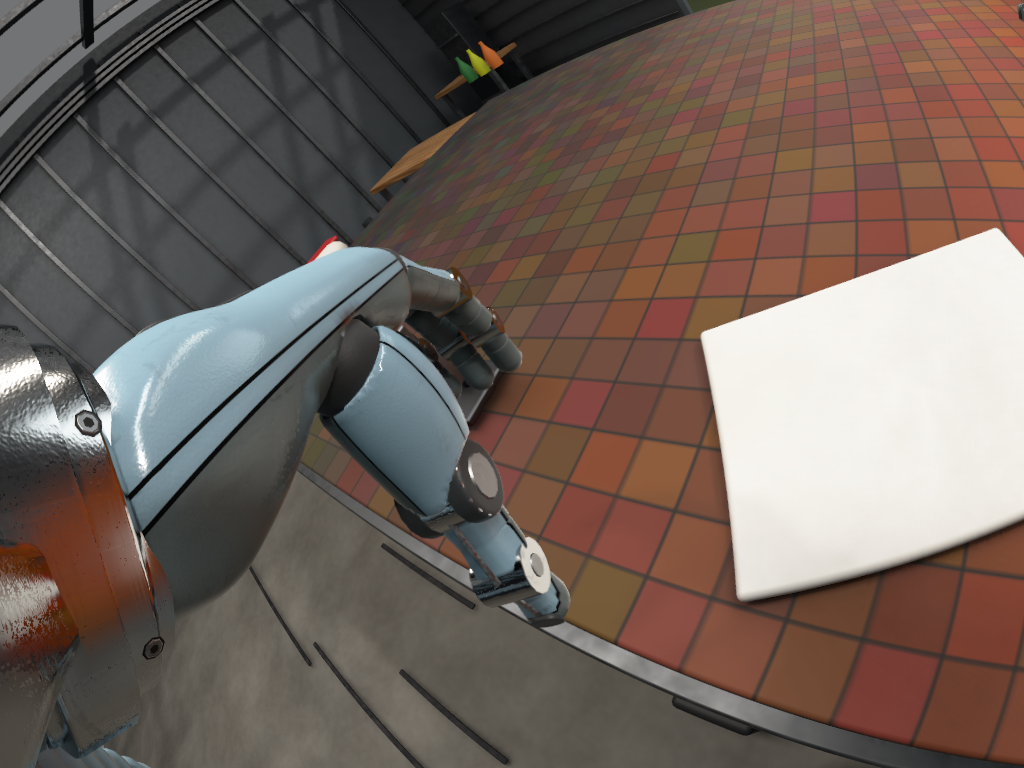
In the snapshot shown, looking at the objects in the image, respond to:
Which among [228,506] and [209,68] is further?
[209,68]

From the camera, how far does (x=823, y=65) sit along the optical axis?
0.836 m

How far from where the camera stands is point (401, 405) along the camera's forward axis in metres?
0.106

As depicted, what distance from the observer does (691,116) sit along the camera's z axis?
3.408 feet

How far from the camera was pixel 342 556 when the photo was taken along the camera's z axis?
2313 millimetres

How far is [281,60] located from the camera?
400.0 centimetres

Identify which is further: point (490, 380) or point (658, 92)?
point (658, 92)

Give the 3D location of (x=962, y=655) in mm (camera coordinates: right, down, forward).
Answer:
(378, 228, 219)

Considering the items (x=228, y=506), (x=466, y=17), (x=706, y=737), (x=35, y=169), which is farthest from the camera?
(x=466, y=17)

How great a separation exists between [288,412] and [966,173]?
2.949ft

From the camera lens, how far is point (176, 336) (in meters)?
0.061

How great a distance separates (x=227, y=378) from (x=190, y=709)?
155.42 inches

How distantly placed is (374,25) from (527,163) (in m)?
5.301

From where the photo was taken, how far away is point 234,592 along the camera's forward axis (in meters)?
2.806

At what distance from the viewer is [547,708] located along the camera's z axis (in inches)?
48.77

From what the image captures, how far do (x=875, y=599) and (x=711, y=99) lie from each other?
1226 mm

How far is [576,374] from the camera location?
0.726 metres

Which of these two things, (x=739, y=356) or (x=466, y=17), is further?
(x=466, y=17)

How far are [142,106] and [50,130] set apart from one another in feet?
3.264

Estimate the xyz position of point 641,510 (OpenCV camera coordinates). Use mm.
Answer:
(149, 146, 520)

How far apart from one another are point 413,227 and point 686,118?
114.4 cm

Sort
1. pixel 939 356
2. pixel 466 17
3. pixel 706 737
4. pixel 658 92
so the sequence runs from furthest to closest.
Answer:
pixel 466 17, pixel 658 92, pixel 706 737, pixel 939 356

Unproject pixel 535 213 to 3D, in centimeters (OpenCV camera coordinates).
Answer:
(6.2, -44.6, 118.6)
